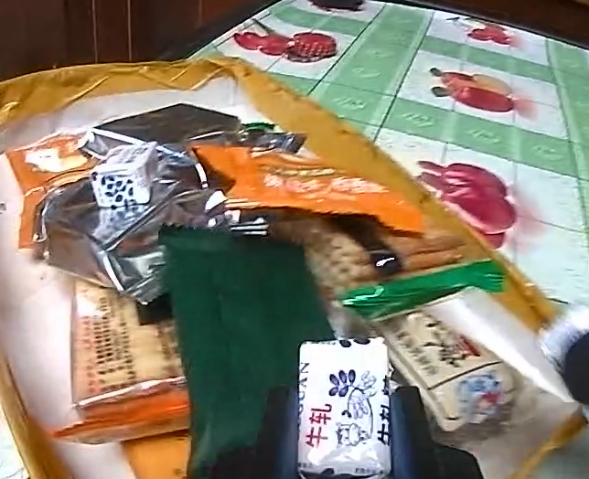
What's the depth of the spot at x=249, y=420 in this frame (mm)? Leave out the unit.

128

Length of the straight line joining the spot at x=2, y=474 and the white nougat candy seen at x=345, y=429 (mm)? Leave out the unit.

132

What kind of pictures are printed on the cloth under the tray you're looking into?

Red fruit

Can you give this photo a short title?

Picking from a Snack Tray

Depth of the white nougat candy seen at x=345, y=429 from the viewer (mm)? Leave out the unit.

113

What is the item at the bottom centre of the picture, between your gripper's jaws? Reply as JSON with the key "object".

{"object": "wrapped candy"}

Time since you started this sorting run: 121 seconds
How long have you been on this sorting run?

121 seconds

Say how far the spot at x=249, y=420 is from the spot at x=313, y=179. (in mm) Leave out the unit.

90

